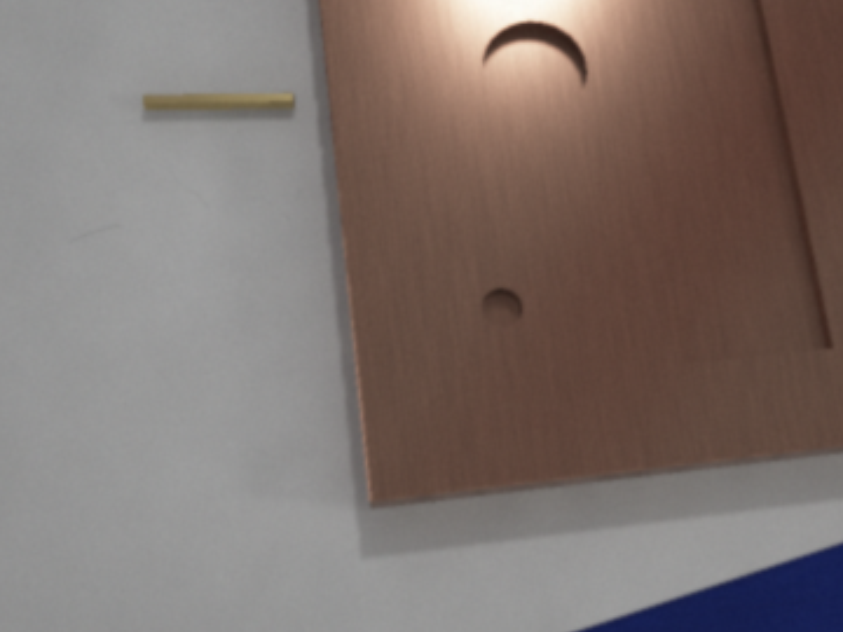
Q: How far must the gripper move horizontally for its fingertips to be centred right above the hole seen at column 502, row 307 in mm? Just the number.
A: 92
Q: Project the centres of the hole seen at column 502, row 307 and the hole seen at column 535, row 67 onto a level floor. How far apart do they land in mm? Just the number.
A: 67
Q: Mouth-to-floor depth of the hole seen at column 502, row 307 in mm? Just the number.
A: 4
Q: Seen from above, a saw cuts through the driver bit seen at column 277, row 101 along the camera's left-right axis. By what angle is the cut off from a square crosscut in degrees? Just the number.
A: 83
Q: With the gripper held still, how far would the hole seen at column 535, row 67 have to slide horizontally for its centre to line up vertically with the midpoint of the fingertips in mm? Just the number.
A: 159
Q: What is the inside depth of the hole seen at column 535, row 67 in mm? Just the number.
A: 5
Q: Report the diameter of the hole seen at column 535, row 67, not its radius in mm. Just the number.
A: 28
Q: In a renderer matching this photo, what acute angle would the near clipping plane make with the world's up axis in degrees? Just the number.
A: 73
